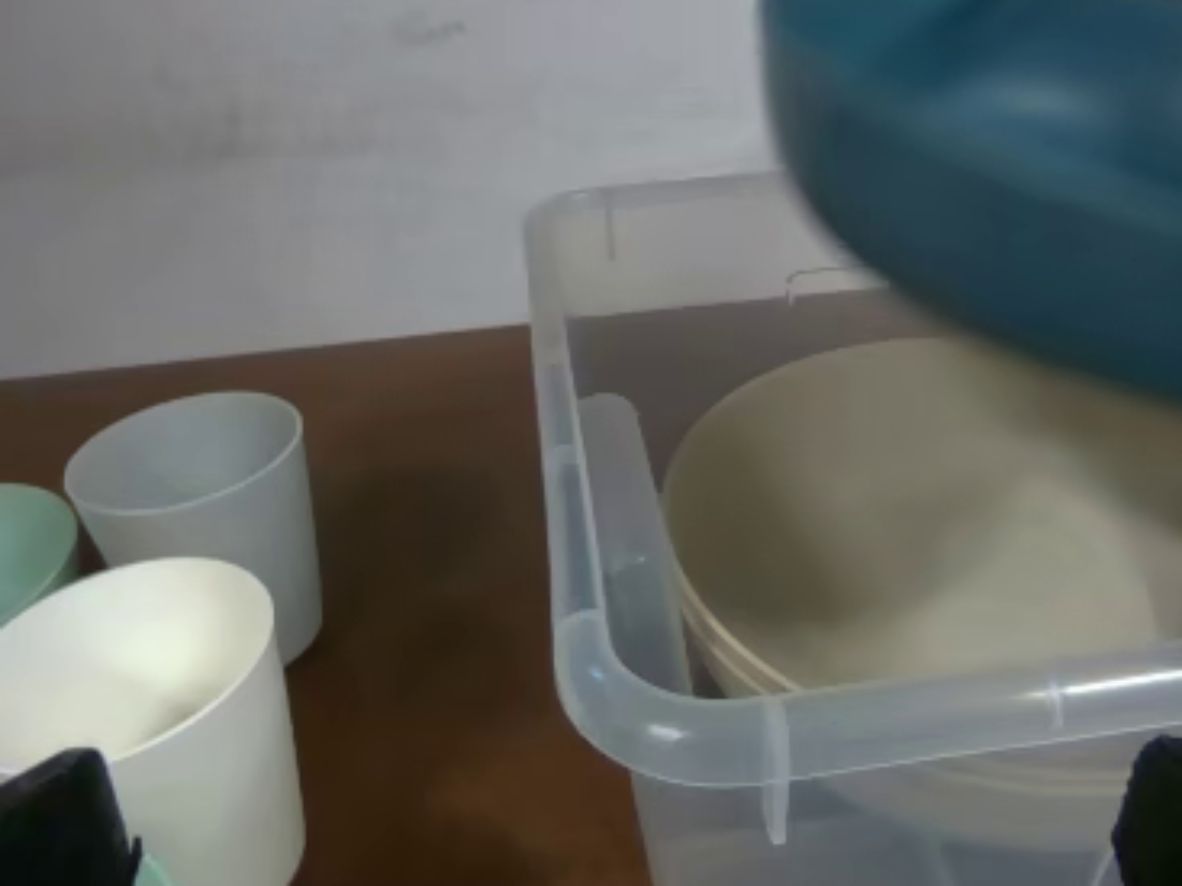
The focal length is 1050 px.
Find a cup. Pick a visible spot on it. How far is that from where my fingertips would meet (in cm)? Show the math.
Where the fingertips would meet: pixel (625, 801), depth ≈ 9.5 cm
Cup: pixel (140, 481), depth ≈ 35.9 cm
Forward = object depth - fingertip depth = 35.9 - 9.5 = 26.4 cm
Right of the fingertips ≈ -17.0 cm
Down from the fingertips ≈ -1.6 cm
Distance = √(forward² + right² + down²) = √(26.4² + (-17.0)² + (-1.6)²) = 31.4 cm
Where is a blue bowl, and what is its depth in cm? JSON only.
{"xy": [1135, 262], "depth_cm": 16.8}
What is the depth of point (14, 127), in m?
0.539
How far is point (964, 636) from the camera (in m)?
0.334
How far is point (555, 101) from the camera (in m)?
0.561
